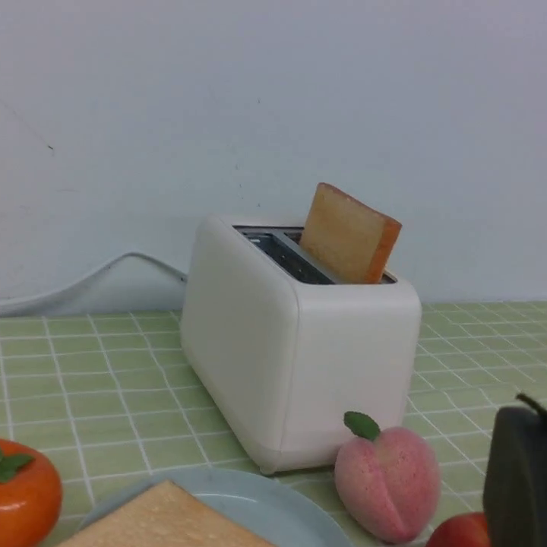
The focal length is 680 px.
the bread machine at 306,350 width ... 16.6 centimetres
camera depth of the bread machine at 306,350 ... 49.9 centimetres
